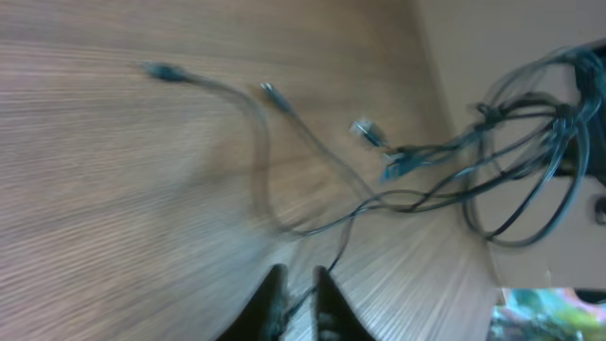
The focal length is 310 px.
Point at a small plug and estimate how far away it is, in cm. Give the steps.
Location: (165, 71)
Endpoints: (142, 66), (189, 78)
Size in pixels = sqrt((189 - 142)^2 + (78 - 66)^2) = 49 px
Physical size: about 3.3 cm
Depth = focal length * physical size / size in pixels = 310 * 3.3 / 49 = 20.9 cm
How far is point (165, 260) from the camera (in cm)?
19.5
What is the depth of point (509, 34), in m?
0.641
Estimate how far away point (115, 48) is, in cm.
19.8
